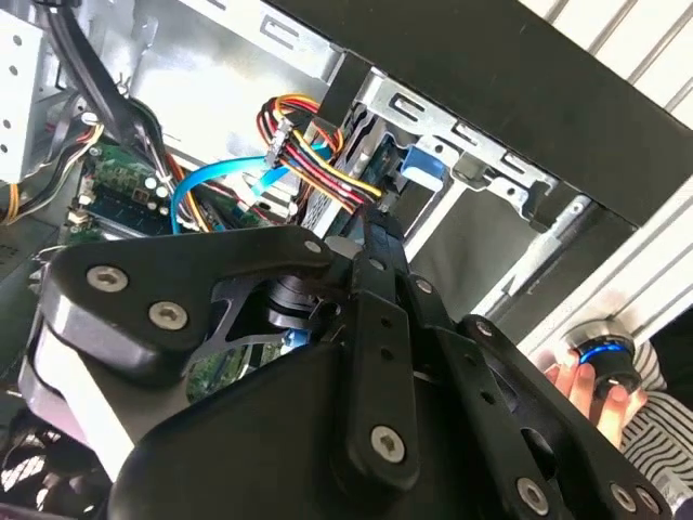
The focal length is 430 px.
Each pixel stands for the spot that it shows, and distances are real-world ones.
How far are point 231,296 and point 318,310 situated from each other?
25 mm

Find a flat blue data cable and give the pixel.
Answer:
(206, 173)

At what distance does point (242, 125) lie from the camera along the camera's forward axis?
314 millimetres

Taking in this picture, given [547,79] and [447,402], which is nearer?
[447,402]

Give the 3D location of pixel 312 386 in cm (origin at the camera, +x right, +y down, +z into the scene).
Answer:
(-0.6, 2.3, 7.6)

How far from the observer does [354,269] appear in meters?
0.117

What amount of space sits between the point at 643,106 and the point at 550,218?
0.154 feet

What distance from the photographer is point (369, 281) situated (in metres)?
0.114

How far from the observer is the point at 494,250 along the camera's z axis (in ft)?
0.733

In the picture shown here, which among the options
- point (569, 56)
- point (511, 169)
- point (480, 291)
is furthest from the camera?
point (480, 291)

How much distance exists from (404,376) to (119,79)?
0.236 m

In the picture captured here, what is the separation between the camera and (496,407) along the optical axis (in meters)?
0.082

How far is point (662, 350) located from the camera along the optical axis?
2.276 ft

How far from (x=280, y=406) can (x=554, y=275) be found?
145 millimetres

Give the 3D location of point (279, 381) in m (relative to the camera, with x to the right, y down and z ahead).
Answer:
(-0.011, 0.021, 0.074)

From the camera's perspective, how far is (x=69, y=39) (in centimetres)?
16.6

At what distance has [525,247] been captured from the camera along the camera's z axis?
0.189 m

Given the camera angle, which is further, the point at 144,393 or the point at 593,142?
the point at 593,142
